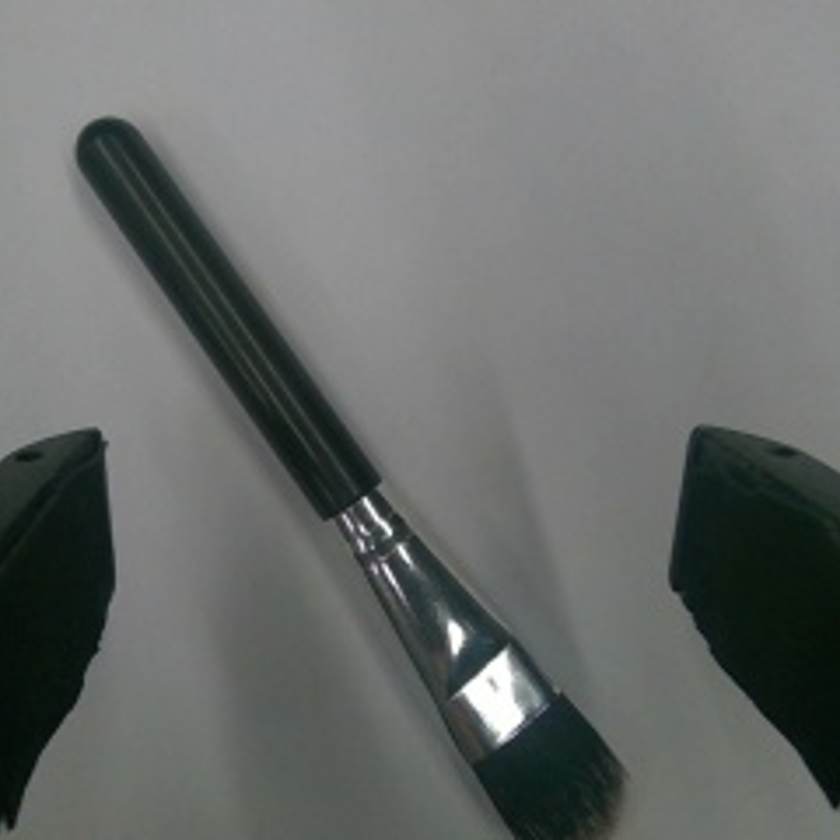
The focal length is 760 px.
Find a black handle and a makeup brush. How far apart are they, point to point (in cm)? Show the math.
Black handle: at (260, 369), depth ≈ 12.5 cm
Makeup brush: at (551, 771), depth ≈ 12.5 cm
Gap across the image ≈ 8.2 cm
Depth gap = 12.5 - 12.5 = 0.0 cm
Distance = sqrt(gap across the image^2 + depth gap^2) = sqrt(8.2^2 + 0.0^2) = 8.2 cm
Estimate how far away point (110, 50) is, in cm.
13.6
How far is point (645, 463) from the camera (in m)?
0.134
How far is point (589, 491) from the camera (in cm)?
13.4
